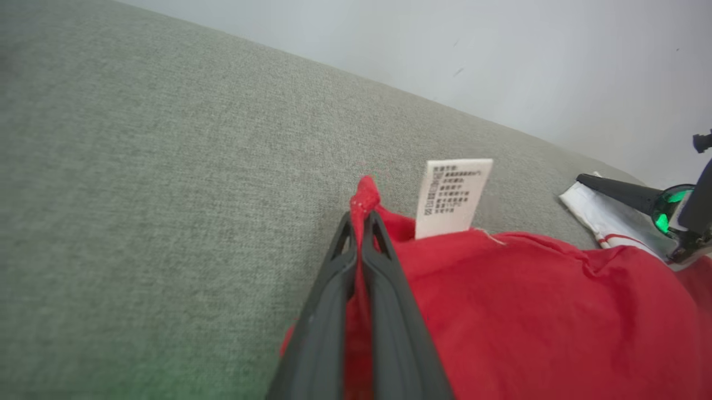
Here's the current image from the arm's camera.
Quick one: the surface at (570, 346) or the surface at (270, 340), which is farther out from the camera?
The surface at (570, 346) is deeper.
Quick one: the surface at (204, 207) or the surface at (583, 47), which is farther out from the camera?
The surface at (583, 47) is deeper.
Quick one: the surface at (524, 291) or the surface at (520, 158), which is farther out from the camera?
The surface at (520, 158) is deeper.
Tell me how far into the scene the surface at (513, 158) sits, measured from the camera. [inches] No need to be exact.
It's about 10 in away.
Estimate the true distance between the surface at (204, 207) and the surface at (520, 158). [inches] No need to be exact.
Best guess: 10 in.
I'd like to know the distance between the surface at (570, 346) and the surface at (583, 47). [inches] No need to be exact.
20 in
